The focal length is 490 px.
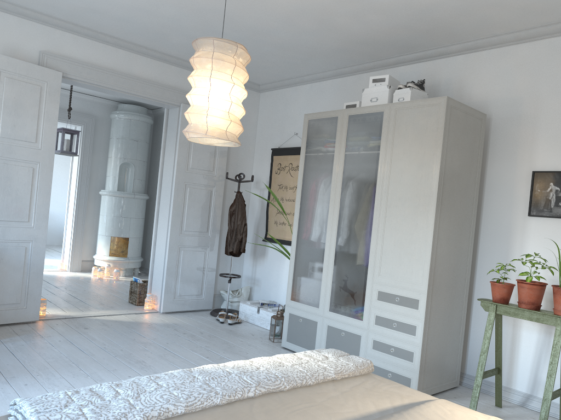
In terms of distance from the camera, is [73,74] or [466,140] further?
[73,74]

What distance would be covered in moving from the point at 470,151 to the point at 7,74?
388cm

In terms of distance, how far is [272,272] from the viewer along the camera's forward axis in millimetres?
5781

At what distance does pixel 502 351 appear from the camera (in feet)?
12.3

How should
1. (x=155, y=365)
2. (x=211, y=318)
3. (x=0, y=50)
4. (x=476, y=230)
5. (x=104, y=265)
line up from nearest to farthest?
(x=155, y=365) < (x=476, y=230) < (x=0, y=50) < (x=211, y=318) < (x=104, y=265)

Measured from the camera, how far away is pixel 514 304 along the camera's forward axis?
3.29 m

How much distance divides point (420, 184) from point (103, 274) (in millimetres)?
5721

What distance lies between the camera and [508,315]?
3248mm

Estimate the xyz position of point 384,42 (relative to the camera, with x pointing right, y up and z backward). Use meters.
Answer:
(0.91, 1.55, -4.26)

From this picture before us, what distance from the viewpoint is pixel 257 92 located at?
615 cm

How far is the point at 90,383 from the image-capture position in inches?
125

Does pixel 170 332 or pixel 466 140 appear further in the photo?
pixel 170 332

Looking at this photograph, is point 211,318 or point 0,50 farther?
point 211,318

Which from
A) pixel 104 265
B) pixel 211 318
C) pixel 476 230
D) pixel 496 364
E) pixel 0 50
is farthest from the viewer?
pixel 104 265

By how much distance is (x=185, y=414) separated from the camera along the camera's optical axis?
155cm

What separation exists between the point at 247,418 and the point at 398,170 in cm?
256

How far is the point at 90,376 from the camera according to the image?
130 inches

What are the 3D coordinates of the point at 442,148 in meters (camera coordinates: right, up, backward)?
(1.15, 0.50, -3.43)

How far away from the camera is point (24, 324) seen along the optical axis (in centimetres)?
445

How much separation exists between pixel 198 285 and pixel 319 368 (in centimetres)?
381

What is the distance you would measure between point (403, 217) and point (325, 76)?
230 cm

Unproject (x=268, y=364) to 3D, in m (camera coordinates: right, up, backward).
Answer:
(-0.05, -0.60, -1.99)

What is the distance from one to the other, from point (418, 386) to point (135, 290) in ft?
11.7
